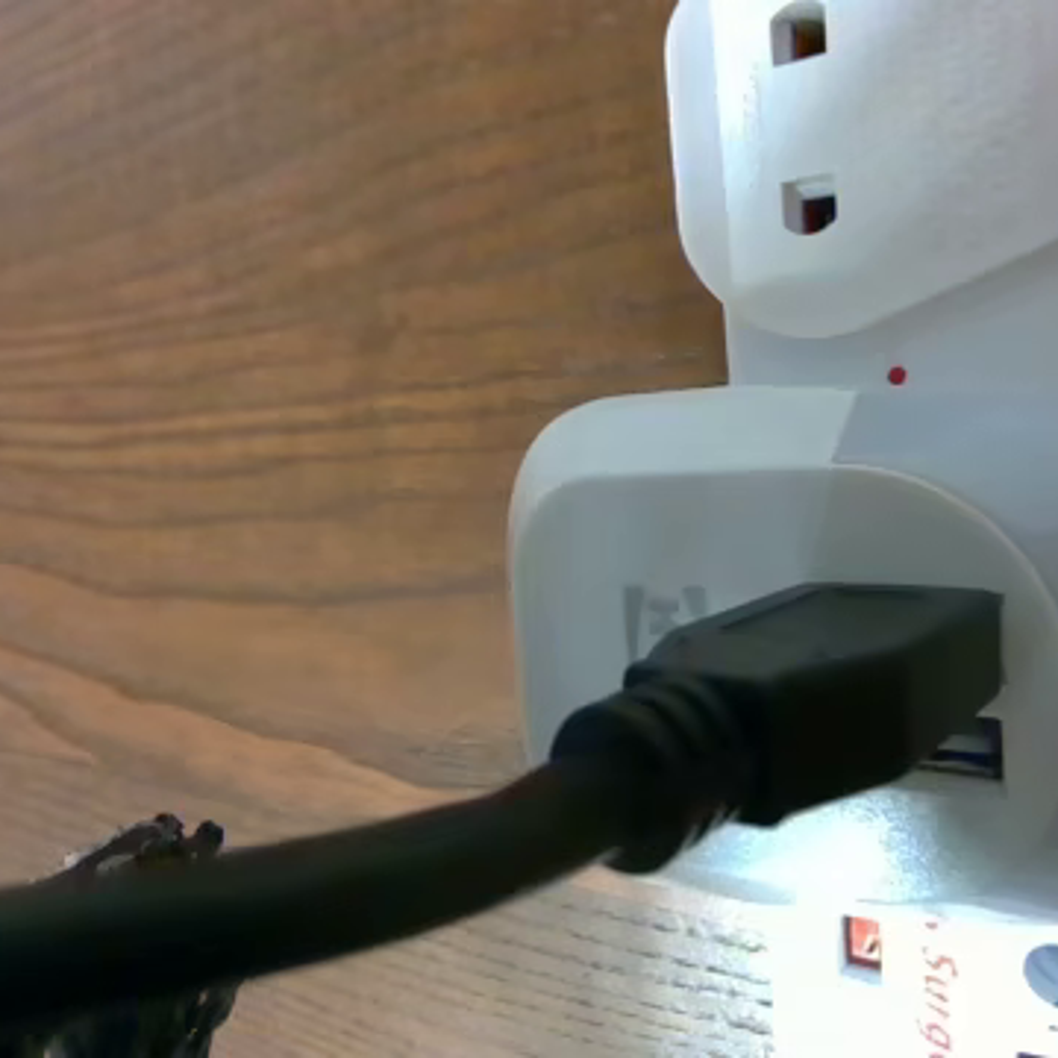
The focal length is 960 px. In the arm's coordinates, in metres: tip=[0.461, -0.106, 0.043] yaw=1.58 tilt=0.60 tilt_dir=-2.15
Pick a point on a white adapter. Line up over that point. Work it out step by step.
White adapter: pixel (703, 498)
Where the gripper would land: (828, 725)
Gap right in the picture ≈ 0.007 m (measured parallel to the ground, though from here the point appears left of the landing spot)
Gap up in the picture ≈ 0.038 m
Picture right, in the arm's axes = (cos(yaw), sin(yaw)) = (cos(1.58), sin(1.58)) = (-0.009, 1.000)
Picture up, in the arm's axes = (-sin(yaw), cos(yaw)) = (-1.000, -0.009)
Move = gap right × picture right + gap up × picture up = 0.007 × (-0.009, 1.000) + 0.038 × (-1.000, -0.009) = (-0.038, 0.007) m
Goal = tip + move = (0.461, -0.106) + (-0.038, 0.007) = (0.423, -0.099) m
Distance to move = √((-0.038)² + 0.007²) = 0.039 m
Lined up before moving (within 0.02 m)? 0.039 ≥ 0.02, so no
